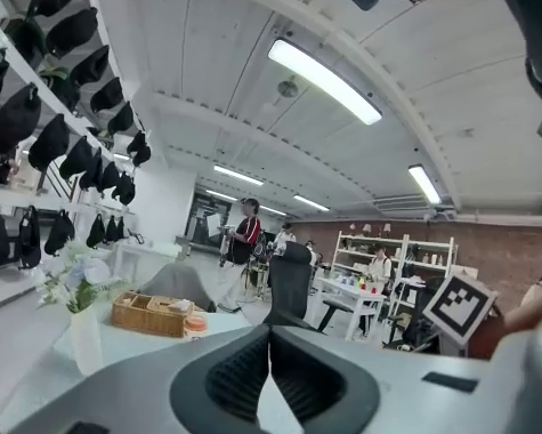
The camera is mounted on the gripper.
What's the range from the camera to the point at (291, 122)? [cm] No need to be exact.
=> 255 centimetres
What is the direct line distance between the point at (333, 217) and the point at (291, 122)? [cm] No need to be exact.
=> 367 centimetres
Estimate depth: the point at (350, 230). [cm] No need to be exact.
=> 487 centimetres
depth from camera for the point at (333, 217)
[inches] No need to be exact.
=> 214 inches
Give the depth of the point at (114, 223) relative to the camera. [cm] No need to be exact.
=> 127 centimetres
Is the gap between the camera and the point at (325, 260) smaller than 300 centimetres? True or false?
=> False
